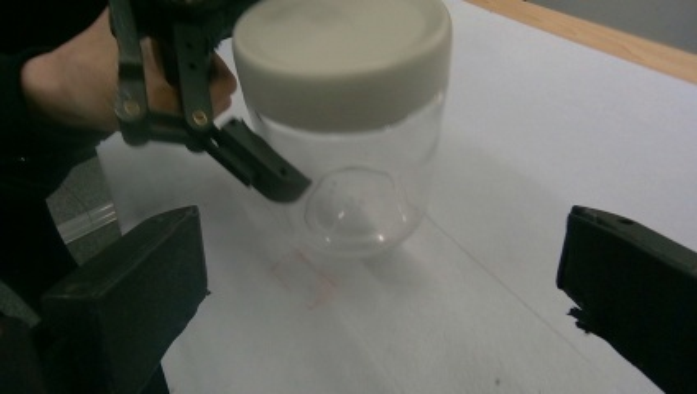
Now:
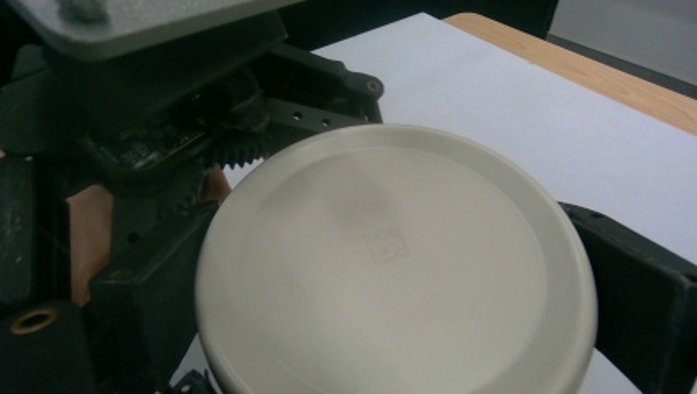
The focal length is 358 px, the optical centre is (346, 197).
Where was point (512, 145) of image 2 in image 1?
[471, 77]
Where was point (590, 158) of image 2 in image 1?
[538, 82]
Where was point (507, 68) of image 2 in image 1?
[469, 17]
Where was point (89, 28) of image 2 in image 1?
out of view
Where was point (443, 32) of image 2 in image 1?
out of view
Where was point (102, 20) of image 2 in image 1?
out of view
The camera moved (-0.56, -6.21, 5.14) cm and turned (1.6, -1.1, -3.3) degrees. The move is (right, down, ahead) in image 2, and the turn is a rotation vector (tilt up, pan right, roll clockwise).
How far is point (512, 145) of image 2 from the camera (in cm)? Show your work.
In image 1: (471, 77)
Lens distortion: small
Corrected for the turn = (471, 77) rotated by (-1.6, 1.1, 3.3) degrees = (484, 95)
Disparity in y = 95 - 145 = -50 px
Pixels from centre = 95 - 197 = -102 px
Depth = (focal length * move down - pixels from centre * move ahead) / disparity = (358 * (-6.21) - (-102) * 5.14) / (-50) = (-2223.18 - (-524.28)) / (-50) = -1698.9 / (-50) = 34.0 cm
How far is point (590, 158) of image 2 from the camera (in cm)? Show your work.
In image 1: (538, 82)
Lens distortion: small
Corrected for the turn = (538, 82) rotated by (-1.6, 1.1, 3.3) degrees = (551, 103)
Disparity in y = 103 - 158 = -55 px
Pixels from centre = 103 - 197 = -94 px
Depth = (focal length * move down - pixels from centre * move ahead) / disparity = (358 * (-6.21) - (-94) * 5.14) / (-55) = (-2223.18 - (-483.16)) / (-55) = -1740.02 / (-55) = 31.6 cm
